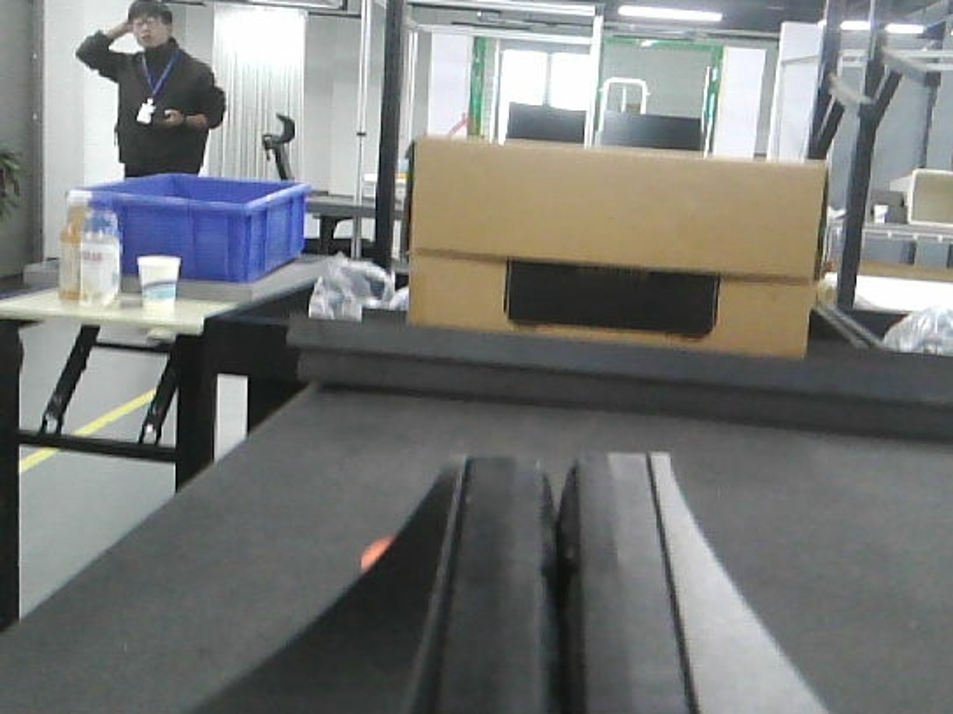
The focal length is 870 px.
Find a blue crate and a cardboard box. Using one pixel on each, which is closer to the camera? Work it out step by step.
Blue crate: pixel (232, 232), depth ≈ 153.2 cm
Cardboard box: pixel (688, 249), depth ≈ 96.0 cm
Depths: 96.0 < 153.2
Answer: cardboard box
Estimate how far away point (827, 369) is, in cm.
94.8
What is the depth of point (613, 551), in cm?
8.9
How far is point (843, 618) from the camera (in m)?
0.58
